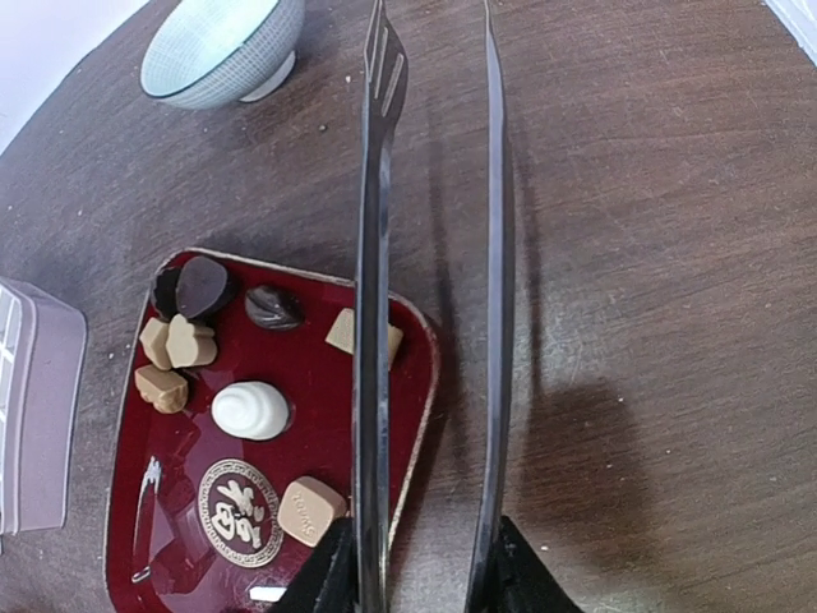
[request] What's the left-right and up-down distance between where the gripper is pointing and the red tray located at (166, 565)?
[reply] The planar move that aligns the end effector with the red tray is 0.146 metres left and 0.129 metres down.
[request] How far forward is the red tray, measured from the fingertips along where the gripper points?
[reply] Counting only the direction the gripper points, the red tray is ahead of the jaw tips by 0.051 metres.
